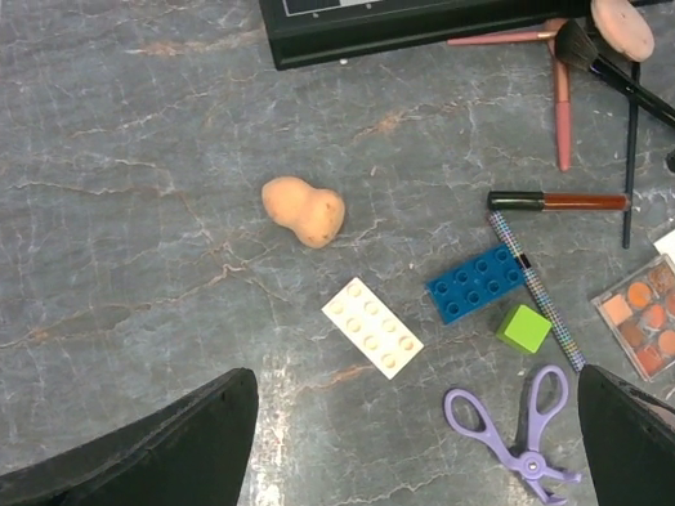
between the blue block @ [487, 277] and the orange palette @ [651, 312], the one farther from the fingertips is the orange palette.
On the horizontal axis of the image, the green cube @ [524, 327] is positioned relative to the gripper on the right.
